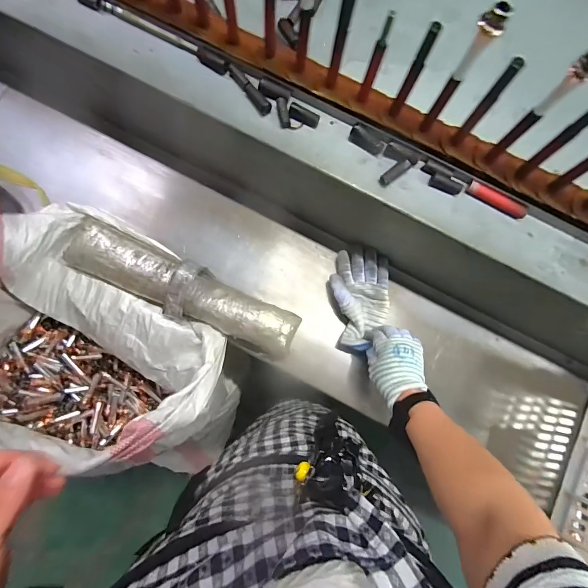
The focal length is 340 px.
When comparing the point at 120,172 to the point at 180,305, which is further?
the point at 120,172

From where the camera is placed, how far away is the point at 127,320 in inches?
24.37

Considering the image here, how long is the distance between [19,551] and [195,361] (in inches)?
35.04

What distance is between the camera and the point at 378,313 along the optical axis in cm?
63.8

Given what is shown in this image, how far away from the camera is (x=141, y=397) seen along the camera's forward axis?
0.786 m

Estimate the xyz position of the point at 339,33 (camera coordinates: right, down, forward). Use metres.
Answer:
(0.058, -0.328, 0.430)

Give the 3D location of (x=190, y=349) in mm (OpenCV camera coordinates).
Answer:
(-185, 99, 606)

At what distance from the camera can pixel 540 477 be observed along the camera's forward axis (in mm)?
648

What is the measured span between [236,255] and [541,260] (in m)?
0.502

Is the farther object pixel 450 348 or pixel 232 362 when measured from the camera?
pixel 232 362

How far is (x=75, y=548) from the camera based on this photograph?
105.0cm

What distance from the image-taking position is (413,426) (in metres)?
0.458

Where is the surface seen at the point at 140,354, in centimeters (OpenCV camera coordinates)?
(-28.6, 11.3, 63.5)

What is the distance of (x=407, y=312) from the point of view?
2.144 ft

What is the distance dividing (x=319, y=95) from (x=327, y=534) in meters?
0.541

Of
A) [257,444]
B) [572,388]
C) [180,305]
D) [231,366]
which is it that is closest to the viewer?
[257,444]

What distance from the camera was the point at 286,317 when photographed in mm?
582

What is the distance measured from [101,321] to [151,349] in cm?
11.5

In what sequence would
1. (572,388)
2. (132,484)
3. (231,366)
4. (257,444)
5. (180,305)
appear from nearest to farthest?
(257,444) < (180,305) < (572,388) < (231,366) < (132,484)

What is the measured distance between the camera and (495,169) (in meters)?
0.506

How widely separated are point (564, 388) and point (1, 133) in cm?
121.7

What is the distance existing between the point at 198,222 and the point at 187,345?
244 mm

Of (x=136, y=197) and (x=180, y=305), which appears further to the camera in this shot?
(x=136, y=197)
